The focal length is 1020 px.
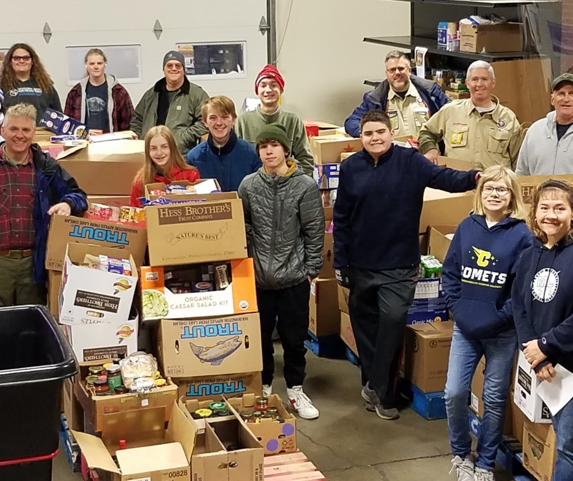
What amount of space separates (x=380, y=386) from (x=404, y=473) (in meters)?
0.66

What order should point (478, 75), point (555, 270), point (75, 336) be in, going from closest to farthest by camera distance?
point (555, 270) < point (75, 336) < point (478, 75)

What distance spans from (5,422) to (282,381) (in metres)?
2.21

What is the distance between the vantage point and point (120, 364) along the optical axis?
459cm

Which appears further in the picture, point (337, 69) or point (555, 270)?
point (337, 69)

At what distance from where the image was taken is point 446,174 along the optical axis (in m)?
4.99

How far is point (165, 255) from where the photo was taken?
4.73 m

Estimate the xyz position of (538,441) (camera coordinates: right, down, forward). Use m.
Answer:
(1.05, 0.84, 4.21)

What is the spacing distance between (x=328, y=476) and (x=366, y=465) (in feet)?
0.69

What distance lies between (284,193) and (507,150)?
1.60 m

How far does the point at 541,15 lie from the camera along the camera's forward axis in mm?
7422

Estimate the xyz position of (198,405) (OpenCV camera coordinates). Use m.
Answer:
(-0.40, 0.75, 4.64)

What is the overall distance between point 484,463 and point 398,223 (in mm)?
1267

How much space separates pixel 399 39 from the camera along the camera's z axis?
9.91 meters

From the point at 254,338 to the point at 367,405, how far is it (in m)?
0.94

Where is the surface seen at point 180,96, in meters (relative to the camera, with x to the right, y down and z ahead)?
(-0.71, -0.97, 6.89)

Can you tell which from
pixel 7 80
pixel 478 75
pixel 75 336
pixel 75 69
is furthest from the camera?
pixel 75 69

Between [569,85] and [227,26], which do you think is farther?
[227,26]

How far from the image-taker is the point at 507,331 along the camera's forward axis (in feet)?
14.0

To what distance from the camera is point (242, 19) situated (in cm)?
983

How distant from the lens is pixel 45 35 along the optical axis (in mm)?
9201

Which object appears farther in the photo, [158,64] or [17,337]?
[158,64]

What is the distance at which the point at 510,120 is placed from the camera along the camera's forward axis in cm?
590
